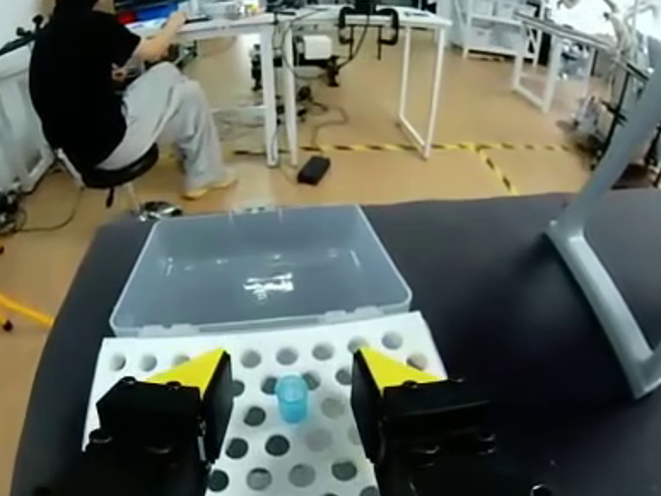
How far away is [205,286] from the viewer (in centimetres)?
21.3

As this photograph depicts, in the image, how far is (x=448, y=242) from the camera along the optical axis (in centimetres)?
26.9

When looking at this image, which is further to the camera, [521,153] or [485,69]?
[485,69]

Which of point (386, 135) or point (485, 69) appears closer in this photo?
point (386, 135)

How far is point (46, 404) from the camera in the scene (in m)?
0.150

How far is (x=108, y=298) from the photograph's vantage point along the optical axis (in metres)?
0.212

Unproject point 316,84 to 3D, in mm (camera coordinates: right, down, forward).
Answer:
(-89, -1297, 2692)

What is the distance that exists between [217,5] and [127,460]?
63.57 inches

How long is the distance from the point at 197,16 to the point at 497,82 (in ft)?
9.491

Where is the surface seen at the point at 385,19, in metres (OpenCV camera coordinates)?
(0.251, -0.928, 1.274)

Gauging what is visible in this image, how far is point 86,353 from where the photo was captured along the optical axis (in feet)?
0.591

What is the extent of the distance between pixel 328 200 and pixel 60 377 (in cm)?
146.2

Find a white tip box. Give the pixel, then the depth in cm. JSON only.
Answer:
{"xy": [289, 490], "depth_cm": 9.1}

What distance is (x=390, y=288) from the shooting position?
17.2 cm

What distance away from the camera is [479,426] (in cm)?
7.7

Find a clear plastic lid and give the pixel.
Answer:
[258,269]

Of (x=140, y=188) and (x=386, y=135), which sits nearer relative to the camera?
(x=140, y=188)

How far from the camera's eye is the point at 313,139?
199.9 cm

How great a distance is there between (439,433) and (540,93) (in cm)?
383.4
